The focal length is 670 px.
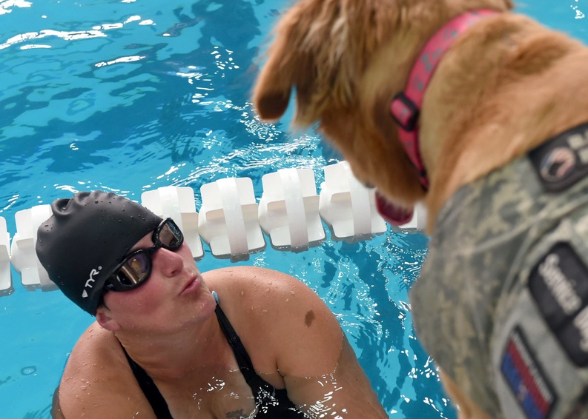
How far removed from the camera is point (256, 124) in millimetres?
5089

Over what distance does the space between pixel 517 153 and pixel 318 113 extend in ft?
1.90

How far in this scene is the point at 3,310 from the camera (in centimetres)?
417

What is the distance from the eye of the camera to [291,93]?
165cm

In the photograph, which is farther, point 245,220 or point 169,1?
point 169,1

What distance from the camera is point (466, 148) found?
129 cm

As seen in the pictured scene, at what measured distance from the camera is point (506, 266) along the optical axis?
1.12 m

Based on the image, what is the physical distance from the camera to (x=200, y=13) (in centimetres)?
616

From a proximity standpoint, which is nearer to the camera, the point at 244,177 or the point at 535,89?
the point at 535,89

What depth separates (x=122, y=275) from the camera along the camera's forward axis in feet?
8.39

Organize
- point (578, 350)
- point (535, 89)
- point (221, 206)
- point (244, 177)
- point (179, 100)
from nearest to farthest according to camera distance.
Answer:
point (578, 350)
point (535, 89)
point (221, 206)
point (244, 177)
point (179, 100)

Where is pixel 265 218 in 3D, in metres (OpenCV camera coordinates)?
(-0.16, 0.05, 3.78)

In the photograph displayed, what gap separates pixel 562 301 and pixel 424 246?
3.20 m

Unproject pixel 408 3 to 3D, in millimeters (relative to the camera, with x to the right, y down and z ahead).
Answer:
(247, -443, 1446)

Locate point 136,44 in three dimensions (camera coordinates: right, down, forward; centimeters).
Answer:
(-136, -142, 587)

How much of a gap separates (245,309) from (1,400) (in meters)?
1.84

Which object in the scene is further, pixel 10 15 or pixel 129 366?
pixel 10 15

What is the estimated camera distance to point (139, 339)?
263 cm

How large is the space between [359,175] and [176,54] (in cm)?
439

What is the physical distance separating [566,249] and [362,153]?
2.29ft

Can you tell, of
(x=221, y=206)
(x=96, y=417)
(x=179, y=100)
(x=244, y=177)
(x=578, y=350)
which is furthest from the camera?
(x=179, y=100)

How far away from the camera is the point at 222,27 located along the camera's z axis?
5.99 metres

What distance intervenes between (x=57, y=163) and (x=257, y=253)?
6.36ft
